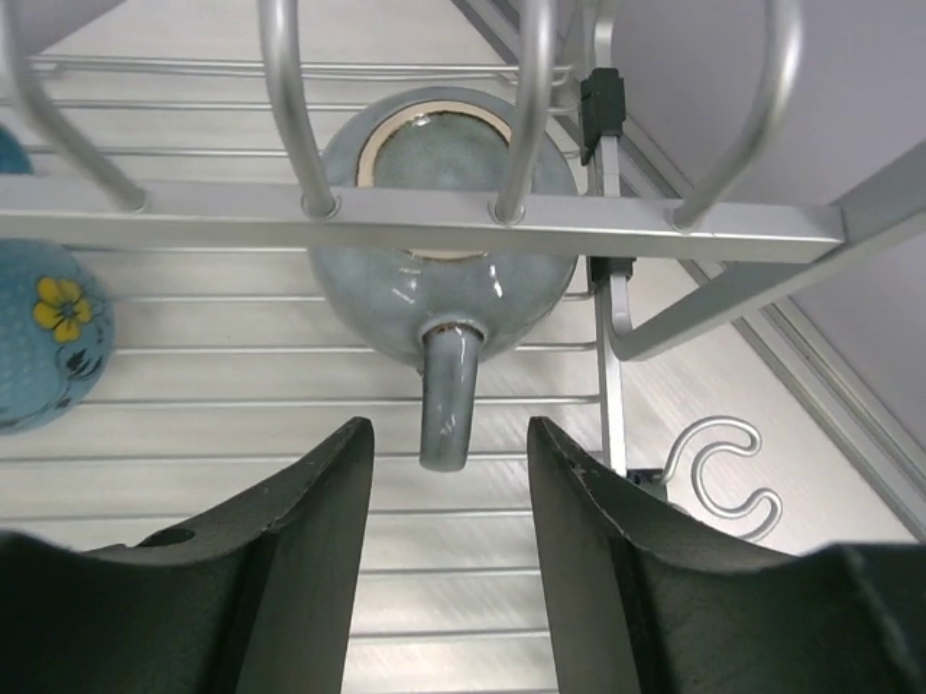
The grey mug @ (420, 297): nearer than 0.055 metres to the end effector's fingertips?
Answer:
Yep
